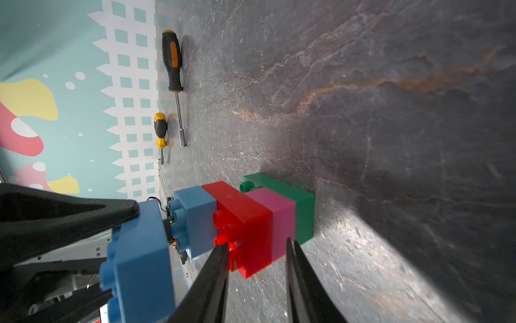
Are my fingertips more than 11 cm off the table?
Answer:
Nope
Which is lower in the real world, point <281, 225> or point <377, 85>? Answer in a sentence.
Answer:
Of point <281, 225> and point <377, 85>, point <377, 85> is lower.
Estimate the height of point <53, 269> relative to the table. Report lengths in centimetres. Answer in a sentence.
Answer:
Point <53, 269> is 15 cm above the table.
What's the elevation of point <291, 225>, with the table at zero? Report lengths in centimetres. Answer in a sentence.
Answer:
Point <291, 225> is 2 cm above the table.
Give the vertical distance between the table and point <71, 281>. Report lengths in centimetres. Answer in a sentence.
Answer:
Measured up from the table, point <71, 281> is at 14 cm.
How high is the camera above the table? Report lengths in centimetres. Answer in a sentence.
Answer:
The camera is 10 cm above the table.
